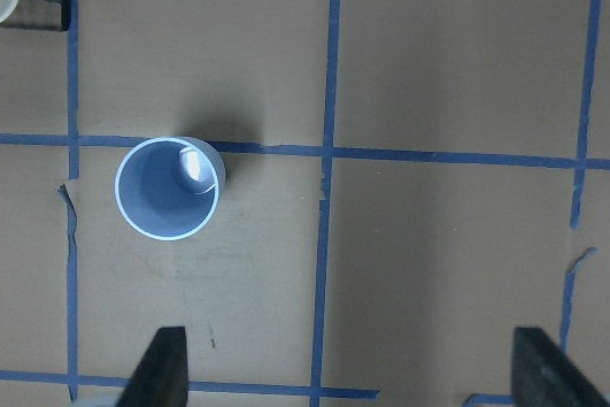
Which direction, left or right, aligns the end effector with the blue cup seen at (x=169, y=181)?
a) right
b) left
b) left
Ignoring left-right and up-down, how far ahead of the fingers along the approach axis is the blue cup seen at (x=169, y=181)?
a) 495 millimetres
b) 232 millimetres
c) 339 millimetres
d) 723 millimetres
c) 339 millimetres
